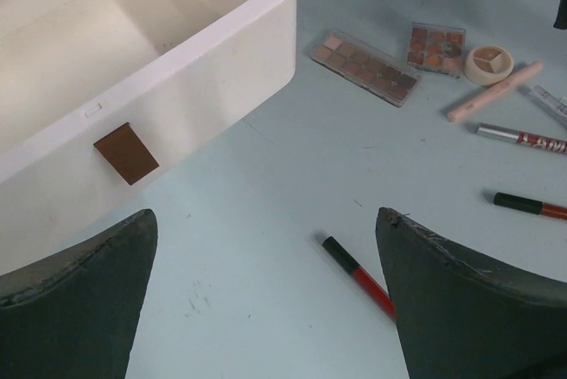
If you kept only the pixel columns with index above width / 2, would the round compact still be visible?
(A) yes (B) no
(A) yes
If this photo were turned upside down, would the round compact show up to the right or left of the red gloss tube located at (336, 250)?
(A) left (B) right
(A) left
